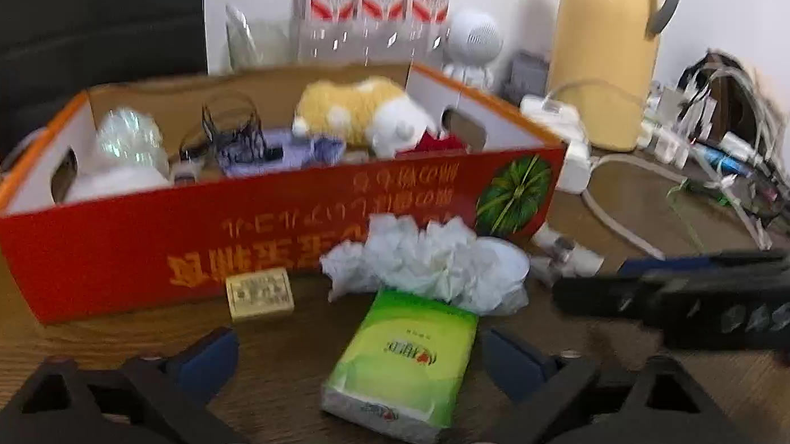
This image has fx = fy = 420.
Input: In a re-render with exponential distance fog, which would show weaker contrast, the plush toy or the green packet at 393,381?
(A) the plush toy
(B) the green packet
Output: (A) the plush toy
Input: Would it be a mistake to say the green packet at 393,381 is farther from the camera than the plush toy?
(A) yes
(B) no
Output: (A) yes
